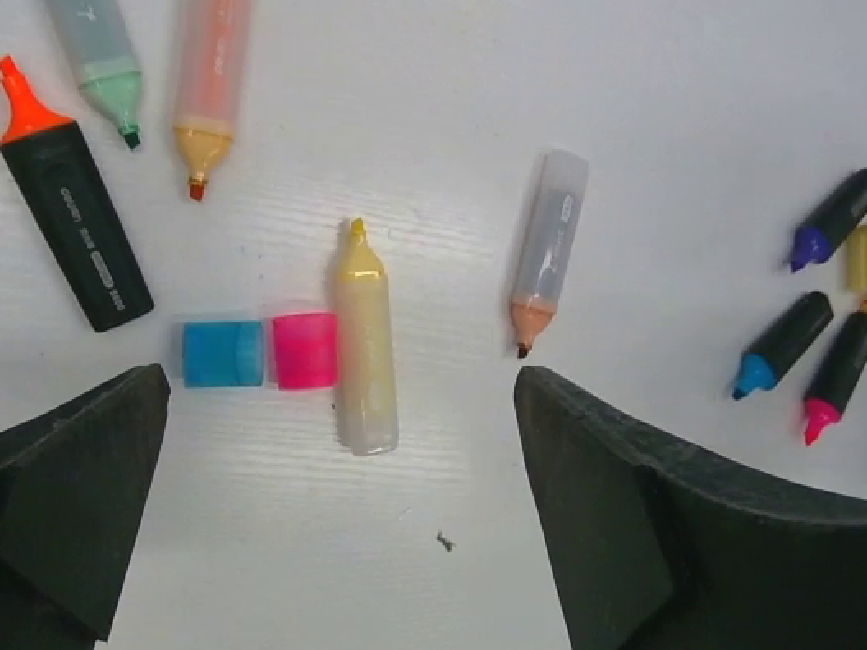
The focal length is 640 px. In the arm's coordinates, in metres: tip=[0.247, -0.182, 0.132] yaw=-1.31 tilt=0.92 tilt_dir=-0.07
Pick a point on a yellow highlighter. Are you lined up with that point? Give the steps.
Yellow highlighter: at (366, 389)
Where the gripper would land if it went straight down: (238, 341)
Offset right in the picture ≈ 0.055 m
Offset up in the picture ≈ -0.023 m
Picture right, in the arm's axes = (cos(yaw), sin(yaw)) = (cos(-1.31), sin(-1.31)) = (0.258, -0.966)
Picture up, in the arm's axes = (-sin(yaw), cos(yaw)) = (0.966, 0.258)
Move = offset right · picture right + offset up · picture up = 0.055 · (0.258, -0.966) + (-0.023) · (0.966, 0.258) = (-0.008, -0.059) m
Goal = tip + move = (0.247, -0.182) + (-0.008, -0.059) = (0.239, -0.241) m
Distance to move = √((-0.008)² + (-0.059)²) = 0.060 m
Lined up (within 0.02 m)? 0.060 ≥ 0.02, so no
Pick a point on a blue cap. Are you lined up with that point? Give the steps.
Blue cap: at (224, 357)
Where the gripper would land if it went straight down: (238, 341)
Offset right in the picture ≈ -0.006 m
Offset up in the picture ≈ -0.006 m
Picture right, in the arm's axes = (cos(yaw), sin(yaw)) = (cos(-1.31), sin(-1.31)) = (0.258, -0.966)
Picture up, in the arm's axes = (-sin(yaw), cos(yaw)) = (0.966, 0.258)
Move = offset right · picture right + offset up · picture up = -0.006 · (0.258, -0.966) + (-0.006) · (0.966, 0.258) = (-0.007, 0.004) m
Goal = tip + move = (0.247, -0.182) + (-0.007, 0.004) = (0.240, -0.178) m
Distance to move = √((-0.007)² + 0.004²) = 0.008 m
Lined up (within 0.02 m)? 0.008 < 0.02, so yes
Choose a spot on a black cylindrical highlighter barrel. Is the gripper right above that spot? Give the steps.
Black cylindrical highlighter barrel: at (53, 168)
Where the gripper would land if it went straight down: (238, 341)
Offset right in the picture ≈ -0.065 m
Offset up in the picture ≈ 0.064 m
Picture right, in the arm's axes = (cos(yaw), sin(yaw)) = (cos(-1.31), sin(-1.31)) = (0.258, -0.966)
Picture up, in the arm's axes = (-sin(yaw), cos(yaw)) = (0.966, 0.258)
Move = offset right · picture right + offset up · picture up = -0.065 · (0.258, -0.966) + 0.064 · (0.966, 0.258) = (0.045, 0.079) m
Goal = tip + move = (0.247, -0.182) + (0.045, 0.079) = (0.292, -0.103) m
Distance to move = √(0.045² + 0.079²) = 0.091 m
Lined up (within 0.02 m)? 0.091 ≥ 0.02, so no
